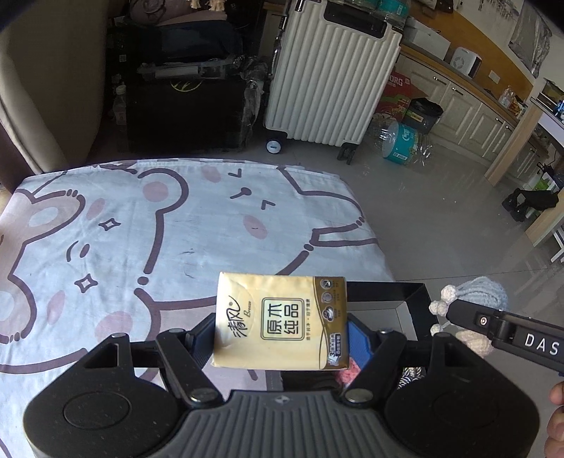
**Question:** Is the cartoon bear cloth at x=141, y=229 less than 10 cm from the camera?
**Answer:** no

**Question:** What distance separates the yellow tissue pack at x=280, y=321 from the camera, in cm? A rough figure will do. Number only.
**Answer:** 13

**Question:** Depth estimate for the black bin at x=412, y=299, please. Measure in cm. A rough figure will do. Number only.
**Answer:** 31

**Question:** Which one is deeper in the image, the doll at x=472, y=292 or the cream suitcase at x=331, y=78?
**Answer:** cream suitcase

